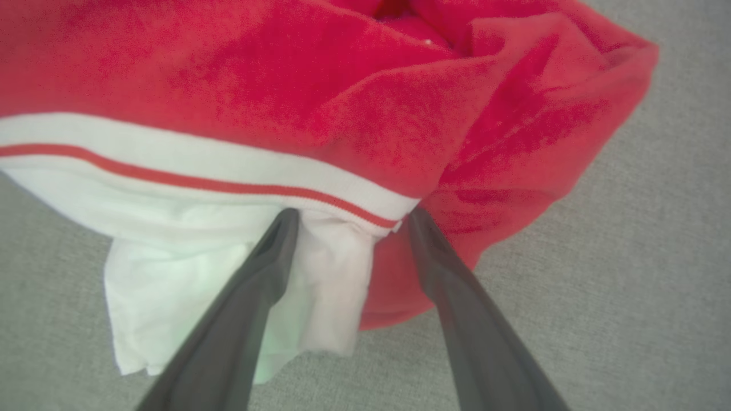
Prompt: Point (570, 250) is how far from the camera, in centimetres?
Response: 13.1 cm

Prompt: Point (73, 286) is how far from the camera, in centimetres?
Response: 12.8 cm

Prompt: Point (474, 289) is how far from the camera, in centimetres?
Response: 6.9 cm

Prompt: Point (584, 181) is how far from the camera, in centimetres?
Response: 13.5 cm

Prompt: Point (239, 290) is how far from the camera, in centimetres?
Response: 6.9 cm

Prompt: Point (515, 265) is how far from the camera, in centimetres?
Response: 12.9 cm

